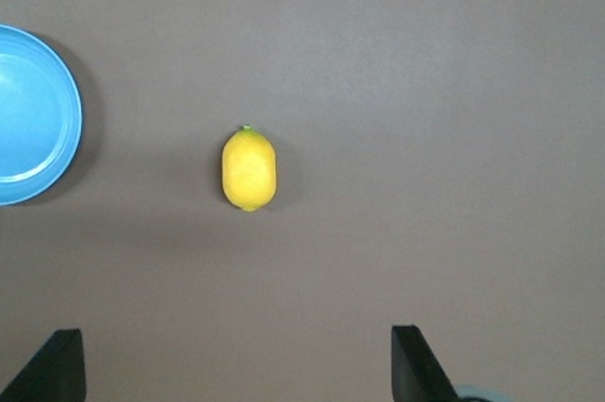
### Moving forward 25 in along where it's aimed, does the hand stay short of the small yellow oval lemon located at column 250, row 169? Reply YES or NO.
NO.

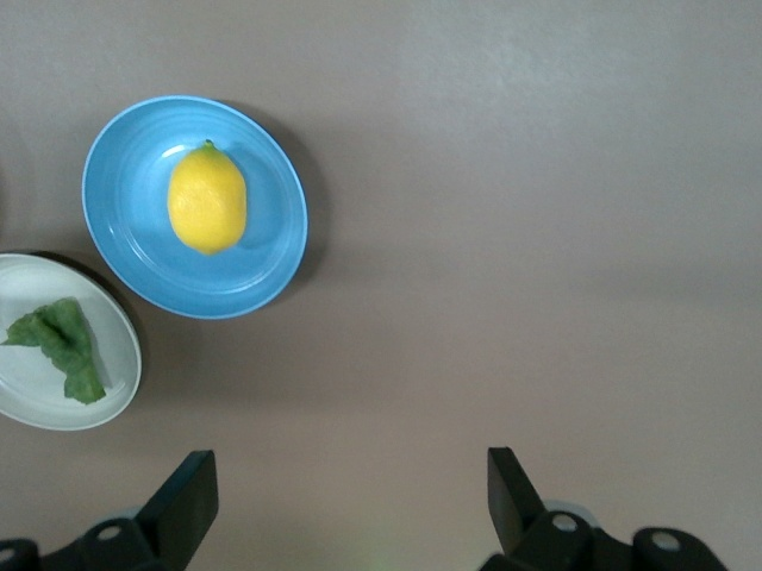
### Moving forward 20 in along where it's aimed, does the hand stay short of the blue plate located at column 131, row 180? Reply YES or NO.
NO.

